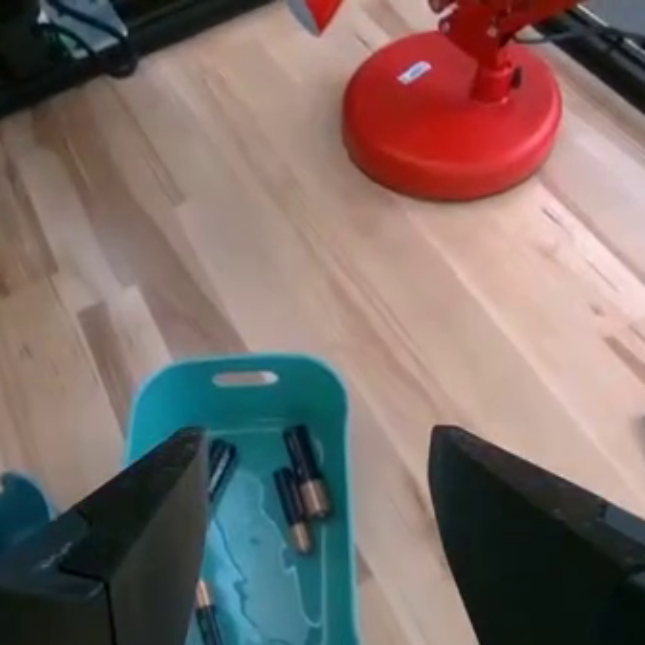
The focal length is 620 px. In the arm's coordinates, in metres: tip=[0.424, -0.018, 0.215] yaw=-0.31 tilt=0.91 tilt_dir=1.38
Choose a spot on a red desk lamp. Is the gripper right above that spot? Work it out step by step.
Red desk lamp: at (458, 115)
Where the gripper would land: (359, 612)
Offset right in the image ~ 0.088 m
Offset up in the image ~ 0.303 m
Image right, in the arm's axes = (cos(yaw), sin(yaw)) = (cos(-0.31), sin(-0.31)) = (0.952, -0.305)
Image up, in the arm's axes = (-sin(yaw), cos(yaw)) = (0.305, 0.952)
Move = offset right * image right + offset up * image up = 0.088 * (0.952, -0.305) + 0.303 * (0.305, 0.952) = (0.176, 0.262) m
Target = tip + move = (0.424, -0.018) + (0.176, 0.262) = (0.600, 0.244) m
Distance to move = sqrt(0.176**2 + 0.262**2) = 0.316 m
Lined up (within 0.02 m)? 0.316 >= 0.02, so no
